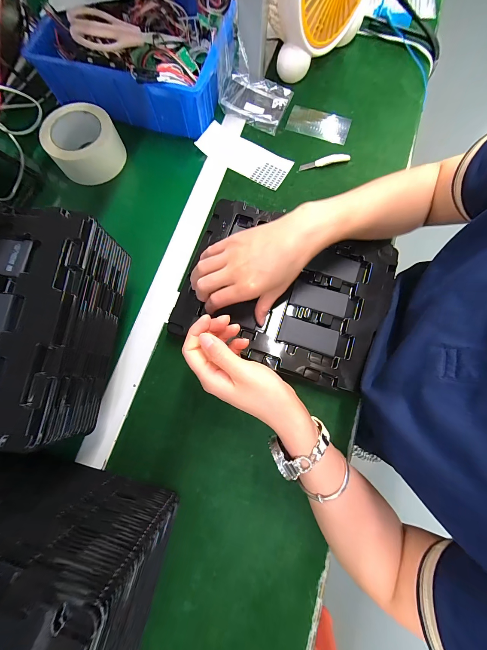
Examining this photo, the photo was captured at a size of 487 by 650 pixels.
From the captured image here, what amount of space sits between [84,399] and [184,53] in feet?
1.729

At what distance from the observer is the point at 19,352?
0.232 metres

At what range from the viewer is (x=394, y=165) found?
0.435 metres

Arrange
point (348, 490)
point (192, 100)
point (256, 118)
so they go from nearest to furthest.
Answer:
point (348, 490), point (192, 100), point (256, 118)

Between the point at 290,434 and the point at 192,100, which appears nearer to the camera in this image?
the point at 290,434

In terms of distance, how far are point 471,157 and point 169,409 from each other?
1.536 feet

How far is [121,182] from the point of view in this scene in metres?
0.443

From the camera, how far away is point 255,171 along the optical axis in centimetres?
42.9

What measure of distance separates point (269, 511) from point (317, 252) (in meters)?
0.320

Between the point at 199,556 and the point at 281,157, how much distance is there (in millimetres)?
592

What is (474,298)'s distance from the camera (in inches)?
8.32

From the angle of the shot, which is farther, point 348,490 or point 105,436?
point 105,436

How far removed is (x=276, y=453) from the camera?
0.841 ft

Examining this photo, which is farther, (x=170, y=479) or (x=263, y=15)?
(x=263, y=15)

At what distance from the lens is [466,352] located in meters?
0.209

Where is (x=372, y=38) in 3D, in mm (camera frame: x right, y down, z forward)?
(259, -573, 501)

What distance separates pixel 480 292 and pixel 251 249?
0.686ft

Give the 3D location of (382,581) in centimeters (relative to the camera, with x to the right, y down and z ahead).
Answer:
(13.7, 25.2, 24.6)

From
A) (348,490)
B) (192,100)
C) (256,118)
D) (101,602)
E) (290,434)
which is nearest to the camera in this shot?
(101,602)

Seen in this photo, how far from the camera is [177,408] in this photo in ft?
1.138

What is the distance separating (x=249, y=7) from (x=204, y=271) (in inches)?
17.09

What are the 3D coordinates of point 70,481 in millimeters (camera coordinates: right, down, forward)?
(-194, 175, 281)

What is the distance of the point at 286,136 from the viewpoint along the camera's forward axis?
0.442 meters
